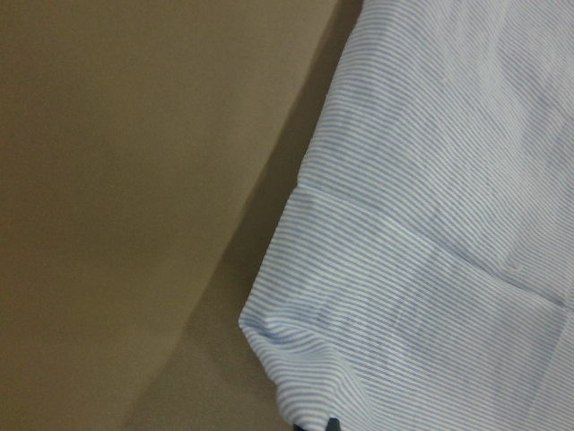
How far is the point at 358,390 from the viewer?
188 mm

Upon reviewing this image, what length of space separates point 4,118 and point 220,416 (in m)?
0.148

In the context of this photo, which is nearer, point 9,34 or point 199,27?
point 9,34

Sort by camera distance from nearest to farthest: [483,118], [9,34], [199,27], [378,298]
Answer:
[9,34]
[199,27]
[378,298]
[483,118]

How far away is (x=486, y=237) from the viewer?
23.7 cm

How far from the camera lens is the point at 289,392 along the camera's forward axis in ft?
0.482

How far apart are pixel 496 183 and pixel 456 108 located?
5.2 centimetres

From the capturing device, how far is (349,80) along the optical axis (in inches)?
7.55

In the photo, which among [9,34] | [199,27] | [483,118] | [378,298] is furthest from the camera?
[483,118]

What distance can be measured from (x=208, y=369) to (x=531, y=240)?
0.202 metres

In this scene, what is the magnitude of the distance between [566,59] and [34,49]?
0.984 ft

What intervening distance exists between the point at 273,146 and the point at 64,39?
0.092 meters

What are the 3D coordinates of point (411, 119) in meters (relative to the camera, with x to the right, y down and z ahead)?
(0.061, -0.048, 0.206)

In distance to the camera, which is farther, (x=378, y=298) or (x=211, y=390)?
(x=378, y=298)

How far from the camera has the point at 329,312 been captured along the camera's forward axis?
0.628 feet

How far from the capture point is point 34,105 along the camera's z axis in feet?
0.500

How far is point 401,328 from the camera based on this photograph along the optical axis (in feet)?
0.709

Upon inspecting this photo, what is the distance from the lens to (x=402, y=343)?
217 millimetres

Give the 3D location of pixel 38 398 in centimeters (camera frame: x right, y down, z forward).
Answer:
(-9.4, 6.8, 15.7)

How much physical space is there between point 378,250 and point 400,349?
58 millimetres

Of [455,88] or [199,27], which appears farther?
[455,88]

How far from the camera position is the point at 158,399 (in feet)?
0.575

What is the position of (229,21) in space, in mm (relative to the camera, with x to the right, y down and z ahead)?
(-25, -85, 180)
